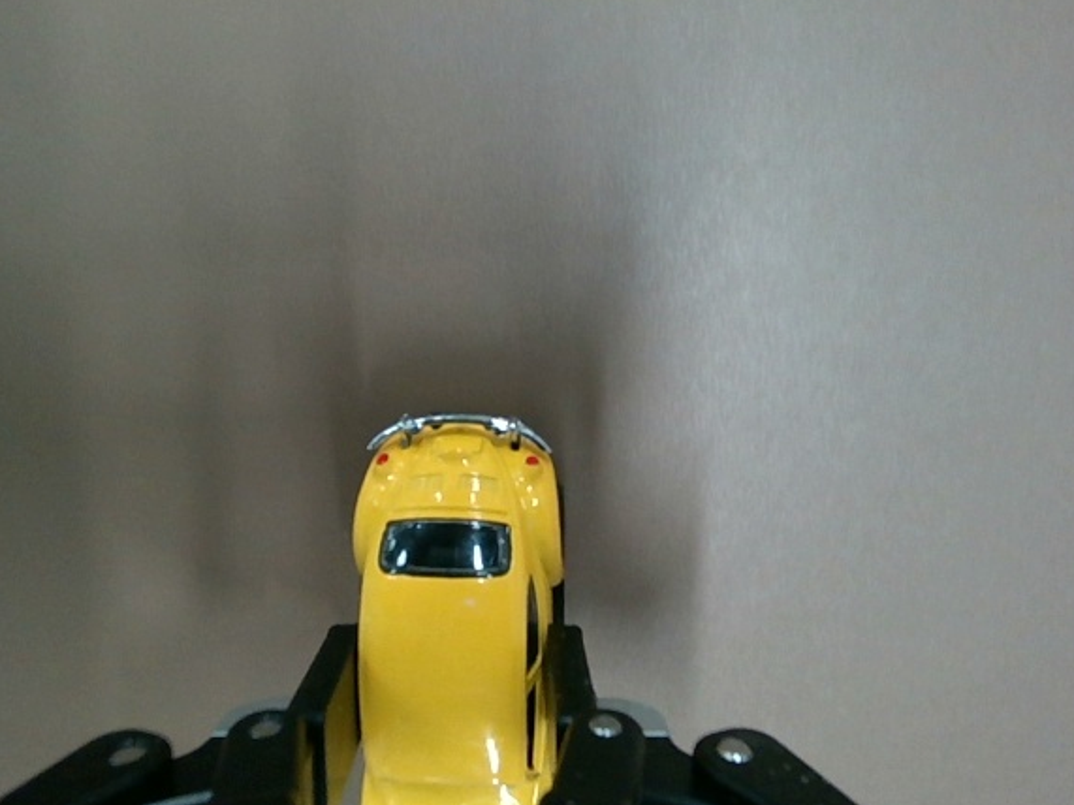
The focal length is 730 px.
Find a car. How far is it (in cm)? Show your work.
Location: (458, 508)
Endpoints: (360, 623), (550, 623)
Apparent size = 550 - 360 = 190 px
Physical size ≈ 3.8 cm
Depth = focal length × physical size / apparent size = 730 × 3.8 / 190 = 14.6 cm
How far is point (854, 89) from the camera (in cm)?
15.3
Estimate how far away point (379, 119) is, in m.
0.162
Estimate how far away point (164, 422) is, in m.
0.177
